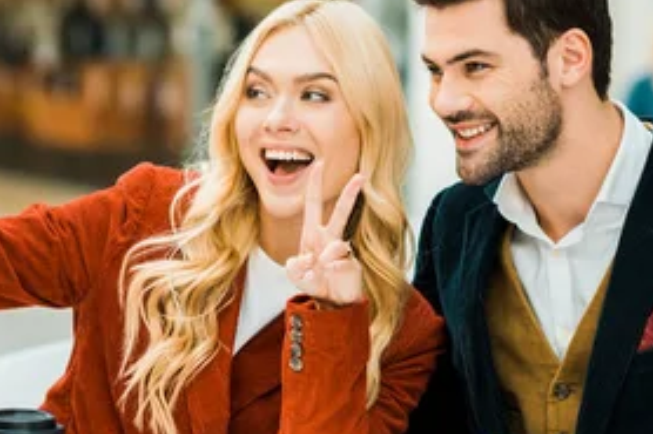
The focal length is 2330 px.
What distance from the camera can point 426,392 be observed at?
2.84 metres

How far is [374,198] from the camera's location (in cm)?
276

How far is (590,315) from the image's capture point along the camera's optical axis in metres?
2.70

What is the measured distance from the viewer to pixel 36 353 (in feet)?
12.7

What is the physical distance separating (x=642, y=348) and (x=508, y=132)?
287mm

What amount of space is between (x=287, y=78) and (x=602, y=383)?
523 mm

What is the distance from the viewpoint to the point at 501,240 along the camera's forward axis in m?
2.79

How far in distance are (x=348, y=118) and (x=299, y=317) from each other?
0.35 metres

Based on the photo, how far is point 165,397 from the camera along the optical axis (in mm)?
2780

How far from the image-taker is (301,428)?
2564 millimetres

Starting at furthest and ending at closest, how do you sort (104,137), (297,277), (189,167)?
1. (104,137)
2. (189,167)
3. (297,277)

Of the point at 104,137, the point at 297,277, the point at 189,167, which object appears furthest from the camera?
the point at 104,137

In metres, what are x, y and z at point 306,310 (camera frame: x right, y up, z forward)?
(-0.02, -0.10, 2.50)

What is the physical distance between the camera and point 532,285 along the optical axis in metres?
2.77

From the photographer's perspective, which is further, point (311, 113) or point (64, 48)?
point (64, 48)

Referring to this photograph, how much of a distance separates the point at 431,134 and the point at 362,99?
6.08 metres

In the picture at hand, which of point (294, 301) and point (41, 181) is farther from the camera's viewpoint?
point (41, 181)

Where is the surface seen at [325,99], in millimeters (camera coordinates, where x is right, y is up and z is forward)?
(-1, 141, 2788)

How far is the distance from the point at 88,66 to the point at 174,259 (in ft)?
47.0

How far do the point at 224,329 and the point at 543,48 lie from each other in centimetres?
51

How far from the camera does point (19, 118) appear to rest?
1789cm

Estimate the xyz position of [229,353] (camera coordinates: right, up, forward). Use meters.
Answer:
(-0.12, -0.16, 2.78)

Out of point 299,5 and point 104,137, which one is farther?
point 104,137
